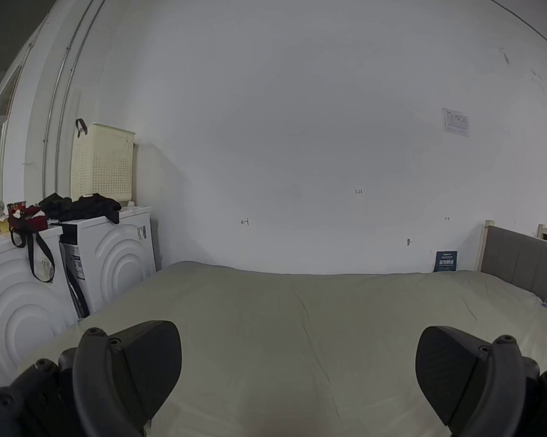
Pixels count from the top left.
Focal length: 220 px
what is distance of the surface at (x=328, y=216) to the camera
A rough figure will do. 121 centimetres.
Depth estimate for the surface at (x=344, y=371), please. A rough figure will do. The surface at (x=344, y=371) sits about 47 centimetres away.
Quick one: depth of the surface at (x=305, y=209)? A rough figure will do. Looks like 122 centimetres.
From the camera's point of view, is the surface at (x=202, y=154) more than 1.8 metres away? No
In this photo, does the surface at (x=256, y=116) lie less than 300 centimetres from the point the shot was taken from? Yes
